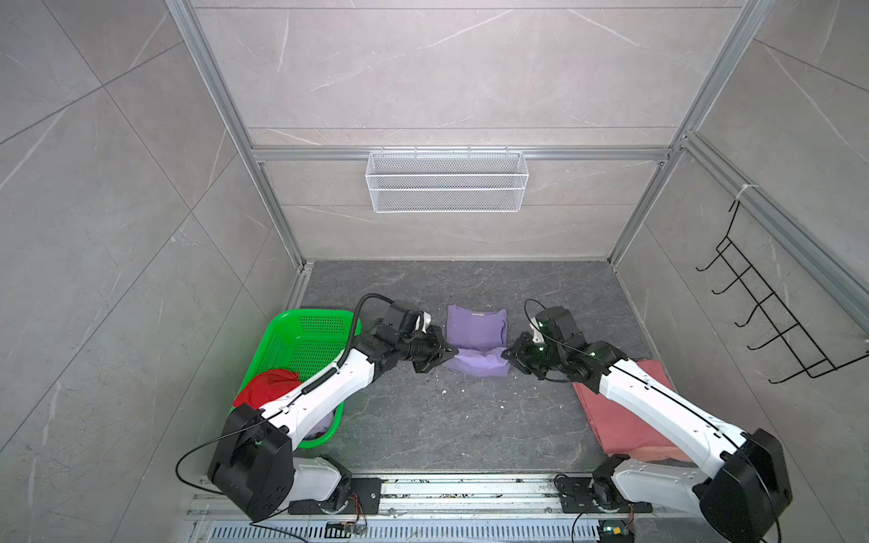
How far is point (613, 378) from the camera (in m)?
0.531
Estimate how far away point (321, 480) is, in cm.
59.7
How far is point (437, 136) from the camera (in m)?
0.912
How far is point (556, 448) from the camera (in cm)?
82.1
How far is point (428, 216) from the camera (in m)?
1.113
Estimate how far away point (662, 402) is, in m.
0.485
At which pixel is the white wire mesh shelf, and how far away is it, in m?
(505, 183), 0.903 m
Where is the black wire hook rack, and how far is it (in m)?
(745, 272), 0.731 m
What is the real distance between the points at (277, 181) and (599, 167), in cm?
97.5
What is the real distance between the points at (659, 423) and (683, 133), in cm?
80.2
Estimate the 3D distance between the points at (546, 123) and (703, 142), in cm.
39.6
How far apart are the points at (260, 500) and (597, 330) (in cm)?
96.6
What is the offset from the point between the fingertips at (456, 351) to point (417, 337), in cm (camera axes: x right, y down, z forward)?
-8.6, -4.7, -8.7
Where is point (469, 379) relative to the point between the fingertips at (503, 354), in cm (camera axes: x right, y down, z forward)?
-7.4, 9.6, 12.2
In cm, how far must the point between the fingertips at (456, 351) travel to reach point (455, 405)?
18.8
